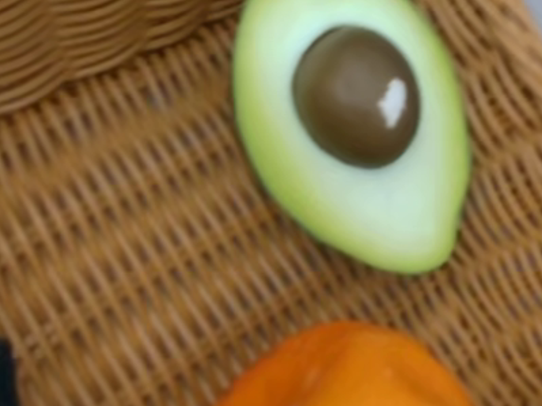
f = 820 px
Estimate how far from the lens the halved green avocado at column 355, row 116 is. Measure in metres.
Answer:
Estimated at 0.198 metres.
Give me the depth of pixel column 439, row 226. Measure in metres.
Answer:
0.209 metres, roughly.
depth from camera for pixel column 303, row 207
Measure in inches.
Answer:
About 8.1 inches.
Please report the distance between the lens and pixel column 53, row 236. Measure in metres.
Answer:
Close to 0.218 metres.
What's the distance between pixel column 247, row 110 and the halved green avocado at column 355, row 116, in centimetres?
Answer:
Roughly 2.7 centimetres in a straight line.
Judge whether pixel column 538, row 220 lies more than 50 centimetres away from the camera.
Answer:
No.
